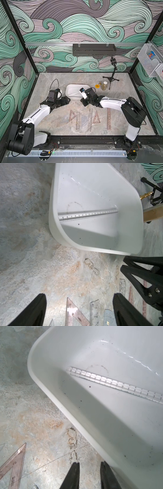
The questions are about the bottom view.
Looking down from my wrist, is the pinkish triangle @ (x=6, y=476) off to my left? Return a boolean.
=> true
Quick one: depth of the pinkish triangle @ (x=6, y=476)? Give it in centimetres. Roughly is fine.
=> 16 centimetres
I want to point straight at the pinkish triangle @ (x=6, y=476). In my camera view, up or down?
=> down
